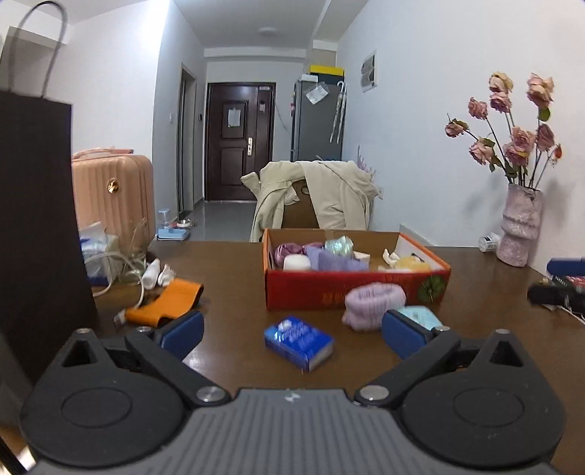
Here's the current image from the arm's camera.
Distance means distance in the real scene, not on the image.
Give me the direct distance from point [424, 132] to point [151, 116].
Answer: Around 233.4 cm.
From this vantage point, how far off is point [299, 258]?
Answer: The depth is 53.4 cm.
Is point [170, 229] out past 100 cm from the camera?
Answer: Yes
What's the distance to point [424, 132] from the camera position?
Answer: Estimated at 130.4 cm.
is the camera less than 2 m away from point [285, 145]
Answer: No
